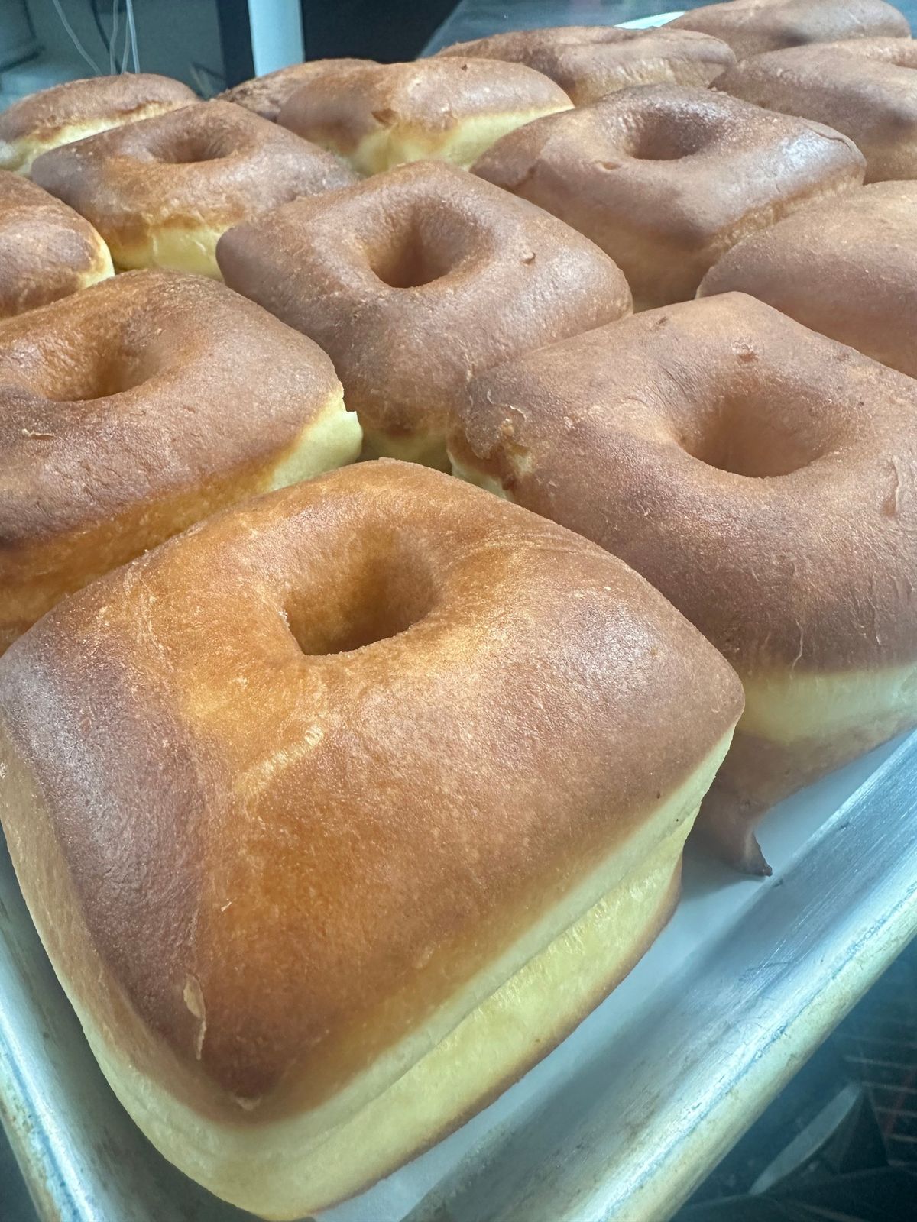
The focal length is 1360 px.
Estimate the true distance between the golden brown donut at x=419, y=290 and the indentation in donut top at x=755, y=438. Answer in a sentence.
Answer:
The distance of the golden brown donut at x=419, y=290 from the indentation in donut top at x=755, y=438 is about 3.5 in.
Estimate the true distance between the donut hole at x=362, y=608 and the point at x=717, y=844. Answer in a sentence.
Answer:
The distance of the donut hole at x=362, y=608 from the point at x=717, y=844 is about 3.5 in.
Estimate the true distance between the point at x=245, y=547 and the point at x=468, y=543. Answer in a sentence.
Answer:
The distance of the point at x=245, y=547 from the point at x=468, y=543 is about 1.6 in.
Estimate the depth separation of the golden brown donut at x=419, y=290 relative to the point at x=468, y=543. Answer in a sentence.
Answer:
The golden brown donut at x=419, y=290 is farther from the camera than the point at x=468, y=543 by 2.9 in.
